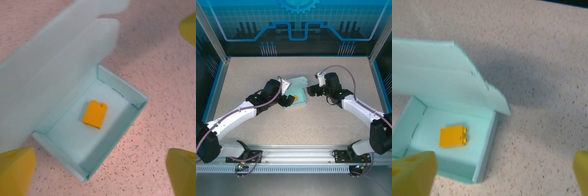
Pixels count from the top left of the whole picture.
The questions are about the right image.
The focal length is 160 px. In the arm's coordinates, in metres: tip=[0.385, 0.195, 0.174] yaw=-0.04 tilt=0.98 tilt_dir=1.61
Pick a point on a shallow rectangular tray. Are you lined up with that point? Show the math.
Shallow rectangular tray: at (483, 157)
Where the gripper would land if lowered straight down: (517, 177)
Offset right in the image ~ -0.042 m
Offset up in the image ~ 0.022 m
Image right, in the arm's axes = (cos(yaw), sin(yaw)) = (cos(-0.04), sin(-0.04)) = (0.999, -0.040)
Image up, in the arm's axes = (-sin(yaw), cos(yaw)) = (0.040, 0.999)
Move = offset right * image right + offset up * image up = -0.042 * (0.999, -0.040) + 0.022 * (0.040, 0.999) = (-0.041, 0.024) m
Goal = tip + move = (0.385, 0.195) + (-0.041, 0.024) = (0.344, 0.219) m
Length of the move = sqrt((-0.041)**2 + 0.024**2) = 0.048 m
Lined up (within 0.02 m)? 0.048 >= 0.02, so no
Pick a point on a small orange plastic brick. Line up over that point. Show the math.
Small orange plastic brick: at (453, 136)
Where the gripper would land if lowered straight down: (517, 177)
Offset right in the image ~ -0.099 m
Offset up in the image ~ 0.060 m
Image right, in the arm's axes = (cos(yaw), sin(yaw)) = (cos(-0.04), sin(-0.04)) = (0.999, -0.040)
Image up, in the arm's axes = (-sin(yaw), cos(yaw)) = (0.040, 0.999)
Move = offset right * image right + offset up * image up = -0.099 * (0.999, -0.040) + 0.060 * (0.040, 0.999) = (-0.097, 0.064) m
Goal = tip + move = (0.385, 0.195) + (-0.097, 0.064) = (0.288, 0.259) m
Length of the move = sqrt((-0.097)**2 + 0.064**2) = 0.116 m
Lined up before the move (within 0.02 m)? 0.116 >= 0.02, so no
